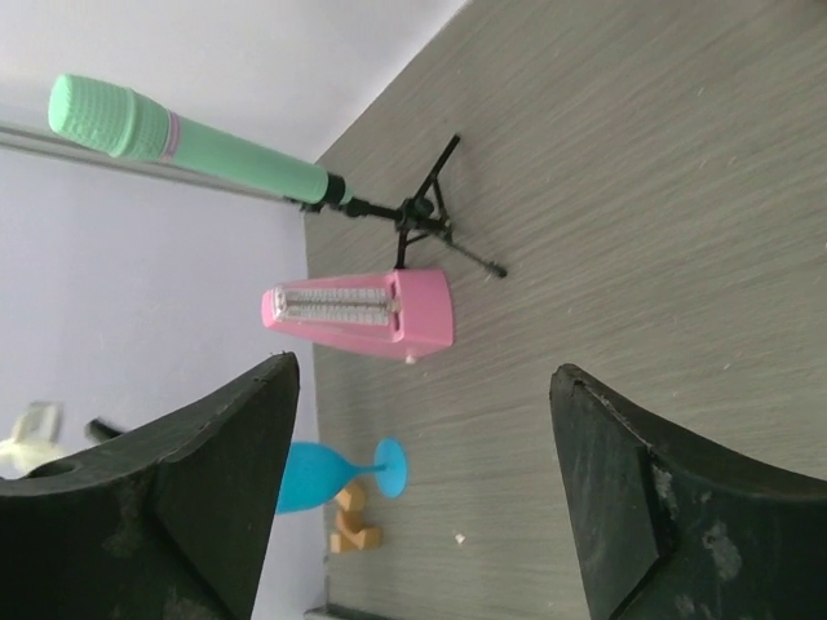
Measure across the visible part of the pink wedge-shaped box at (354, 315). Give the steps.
Physical span ≈ 20.8 cm
Endpoints: (262, 315), (452, 315)
Span in the image = 452 - 262 = 190 px
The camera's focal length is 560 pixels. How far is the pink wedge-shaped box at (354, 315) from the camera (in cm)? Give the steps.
Depth = focal length × physical span / span in the image = 560 × 20.8 / 190 = 61.3 cm
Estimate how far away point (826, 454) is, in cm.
34.6
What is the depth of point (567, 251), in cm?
51.8
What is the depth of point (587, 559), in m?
0.117
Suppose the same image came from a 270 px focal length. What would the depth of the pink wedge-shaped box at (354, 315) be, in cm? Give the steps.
Depth = focal length × physical span / span in the image = 270 × 20.8 / 190 = 29.6 cm
